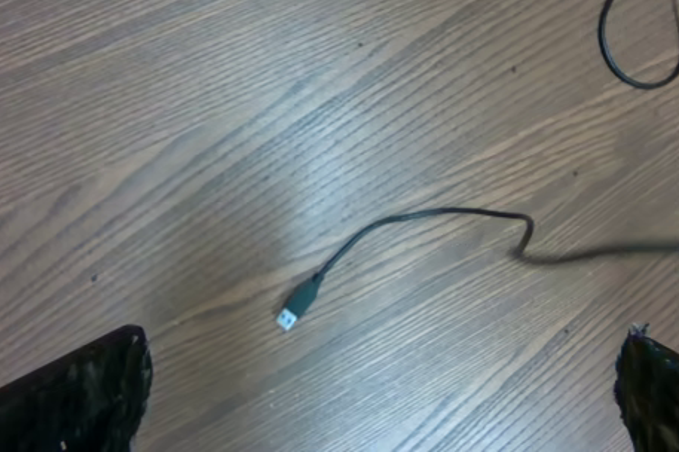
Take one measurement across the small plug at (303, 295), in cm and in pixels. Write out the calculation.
Physical size ≈ 4.3 cm
Opposite edges: (281, 324), (316, 280)
Size in the image = √((316 - 281)² + (324 - 280)²) = 56 px
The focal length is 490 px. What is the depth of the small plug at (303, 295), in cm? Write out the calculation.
Distance = focal length · physical size / size in the image = 490 · 4.3 / 56 = 37.6 cm
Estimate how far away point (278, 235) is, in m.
0.376
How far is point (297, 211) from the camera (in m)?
0.380
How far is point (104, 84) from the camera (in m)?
0.354
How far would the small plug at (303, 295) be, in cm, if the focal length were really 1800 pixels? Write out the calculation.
Distance = focal length · physical size / size in the image = 1800 · 4.3 / 56 = 138.2 cm
